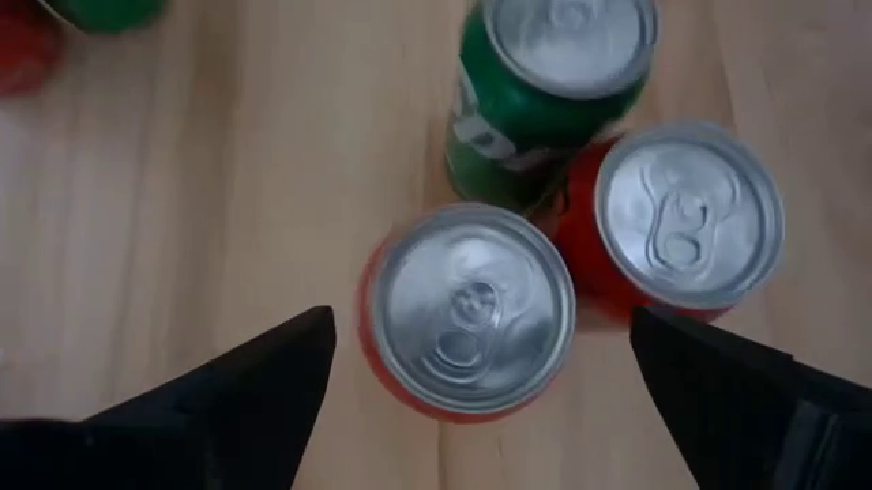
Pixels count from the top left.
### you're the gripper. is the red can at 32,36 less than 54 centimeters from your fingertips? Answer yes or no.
yes

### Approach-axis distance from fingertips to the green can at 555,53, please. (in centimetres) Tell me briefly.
I'd say 4.6 centimeters.

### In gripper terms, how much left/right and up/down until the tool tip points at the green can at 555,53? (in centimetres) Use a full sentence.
The offset is 2.4 centimeters to the right and 6.5 centimeters up.

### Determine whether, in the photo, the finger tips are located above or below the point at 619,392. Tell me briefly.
The finger tips appear above the point at 619,392 in the photo.

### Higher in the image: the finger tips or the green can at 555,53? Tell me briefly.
The green can at 555,53 is higher in the image.

